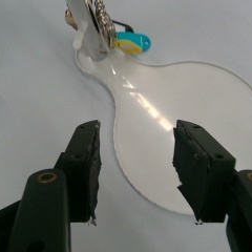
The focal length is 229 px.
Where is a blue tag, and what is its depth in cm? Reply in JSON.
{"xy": [134, 40], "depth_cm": 27.6}
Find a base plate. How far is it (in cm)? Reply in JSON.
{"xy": [211, 105], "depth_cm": 26.1}
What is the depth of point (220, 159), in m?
0.072
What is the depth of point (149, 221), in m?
0.246
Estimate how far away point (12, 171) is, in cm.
27.8
